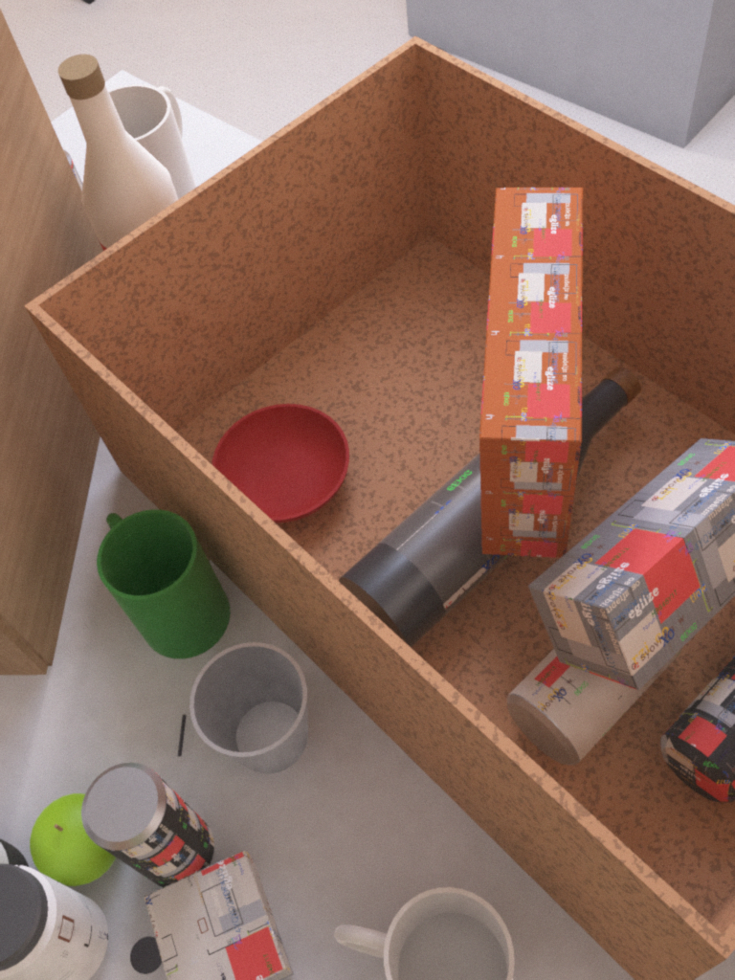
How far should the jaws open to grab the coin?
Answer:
20 millimeters
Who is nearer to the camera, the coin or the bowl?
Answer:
the coin
